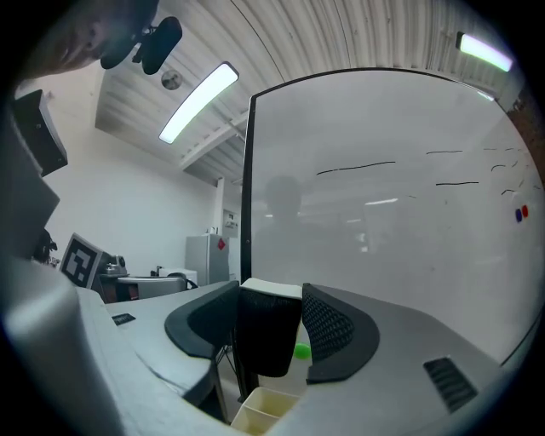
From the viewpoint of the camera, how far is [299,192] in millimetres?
191

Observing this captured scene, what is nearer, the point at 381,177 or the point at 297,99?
the point at 381,177

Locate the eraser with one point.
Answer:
(268, 333)

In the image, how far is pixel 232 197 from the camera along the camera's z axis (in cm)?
297.2

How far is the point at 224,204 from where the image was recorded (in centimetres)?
275.6

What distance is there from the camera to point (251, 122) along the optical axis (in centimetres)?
28.7

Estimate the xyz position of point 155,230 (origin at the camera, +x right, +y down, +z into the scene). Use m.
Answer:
(-1.935, 0.227, 1.673)

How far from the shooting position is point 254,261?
192mm

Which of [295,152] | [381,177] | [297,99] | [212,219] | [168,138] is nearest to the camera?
[381,177]

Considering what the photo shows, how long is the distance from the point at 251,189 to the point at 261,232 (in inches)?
3.26

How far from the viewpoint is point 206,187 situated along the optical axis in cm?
262.2

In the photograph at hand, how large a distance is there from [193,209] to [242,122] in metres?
1.83

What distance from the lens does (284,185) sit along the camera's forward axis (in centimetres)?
20.3

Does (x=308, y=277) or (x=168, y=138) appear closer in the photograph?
(x=308, y=277)

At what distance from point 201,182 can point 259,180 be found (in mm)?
2832

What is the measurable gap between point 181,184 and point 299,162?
8.869ft

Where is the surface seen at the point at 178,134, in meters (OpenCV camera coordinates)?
(-1.112, -0.968, 1.154)

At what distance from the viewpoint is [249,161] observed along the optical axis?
0.25m
